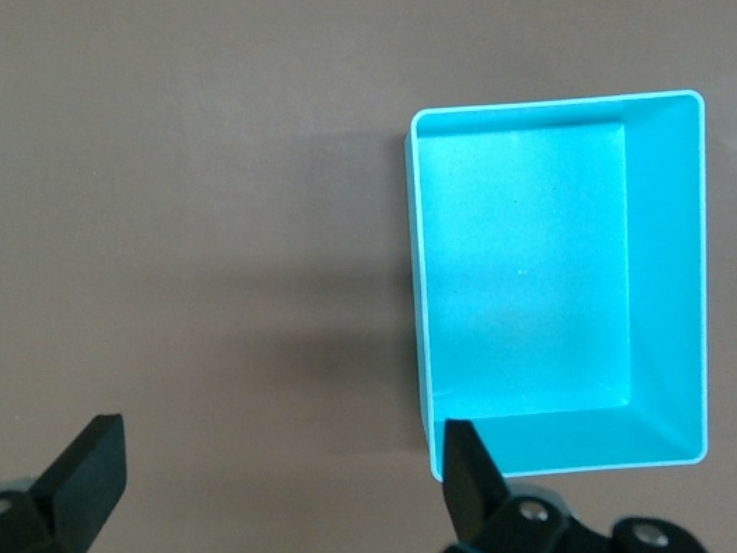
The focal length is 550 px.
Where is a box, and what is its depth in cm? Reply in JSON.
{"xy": [556, 212], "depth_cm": 54.5}
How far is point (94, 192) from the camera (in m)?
0.544
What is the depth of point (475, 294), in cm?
55.2
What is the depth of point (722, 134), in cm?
54.0
